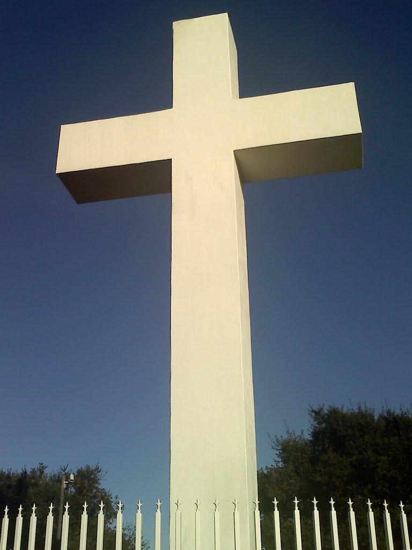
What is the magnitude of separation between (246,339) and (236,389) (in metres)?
0.51

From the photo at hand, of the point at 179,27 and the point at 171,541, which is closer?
the point at 171,541

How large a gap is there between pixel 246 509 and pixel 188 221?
2.55 meters

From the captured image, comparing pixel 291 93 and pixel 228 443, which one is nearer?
pixel 228 443

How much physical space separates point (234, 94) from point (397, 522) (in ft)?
47.7

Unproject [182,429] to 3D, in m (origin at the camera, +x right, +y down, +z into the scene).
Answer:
(-0.18, 1.23, 4.82)

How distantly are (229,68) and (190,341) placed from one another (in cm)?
303

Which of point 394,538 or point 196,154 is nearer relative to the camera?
point 196,154

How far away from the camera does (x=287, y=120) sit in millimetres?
6016

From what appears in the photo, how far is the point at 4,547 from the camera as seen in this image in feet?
15.7

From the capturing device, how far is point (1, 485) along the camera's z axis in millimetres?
20312

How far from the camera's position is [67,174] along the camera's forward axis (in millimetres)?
6305

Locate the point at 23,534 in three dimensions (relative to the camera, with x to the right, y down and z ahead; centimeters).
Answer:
(-575, 816, 1914)

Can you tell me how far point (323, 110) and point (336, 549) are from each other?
3924mm

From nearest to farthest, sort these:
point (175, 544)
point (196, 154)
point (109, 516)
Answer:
point (175, 544)
point (196, 154)
point (109, 516)

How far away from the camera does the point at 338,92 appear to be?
6035mm

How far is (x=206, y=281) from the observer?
5.35 metres

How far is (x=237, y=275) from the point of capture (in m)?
5.32

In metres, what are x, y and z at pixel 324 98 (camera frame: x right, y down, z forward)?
(1.17, -1.75, 6.02)

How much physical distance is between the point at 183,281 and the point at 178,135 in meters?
1.65

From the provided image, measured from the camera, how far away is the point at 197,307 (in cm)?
524

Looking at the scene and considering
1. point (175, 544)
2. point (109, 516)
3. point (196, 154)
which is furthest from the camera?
point (109, 516)

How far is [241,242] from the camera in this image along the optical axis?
5.68 m
